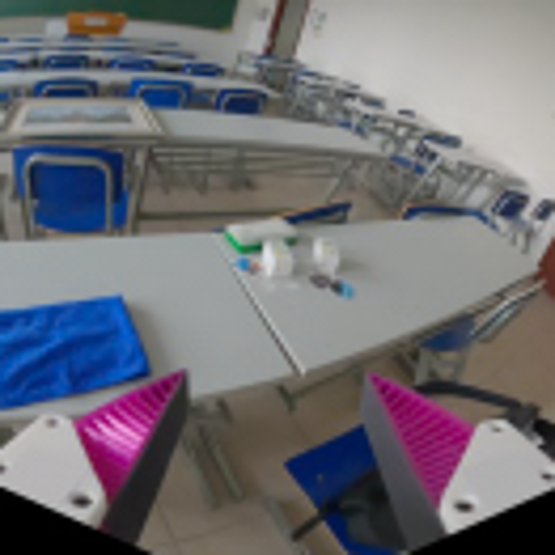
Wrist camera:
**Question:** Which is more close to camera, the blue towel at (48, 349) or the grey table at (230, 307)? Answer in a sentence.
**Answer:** Of the grey table at (230, 307) and the blue towel at (48, 349), the one nearer the lens is the blue towel.

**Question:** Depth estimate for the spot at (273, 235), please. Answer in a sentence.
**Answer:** The image puts the spot at (273, 235) at a depth of 823 millimeters.

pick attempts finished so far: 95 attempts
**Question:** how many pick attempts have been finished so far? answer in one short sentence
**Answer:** 95 attempts have been finished so far.

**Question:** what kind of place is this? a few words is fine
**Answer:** a classroom

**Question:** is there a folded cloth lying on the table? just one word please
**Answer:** yes

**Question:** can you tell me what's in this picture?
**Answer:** a gripper with two pink-lined fingers is facing a pale grey table with a blue cloth and a few small white items on it, with rows of desks and blue chairs behind.

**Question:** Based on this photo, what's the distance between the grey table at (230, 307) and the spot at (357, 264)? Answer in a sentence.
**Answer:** The distance of the grey table at (230, 307) from the spot at (357, 264) is about 368 millimeters.

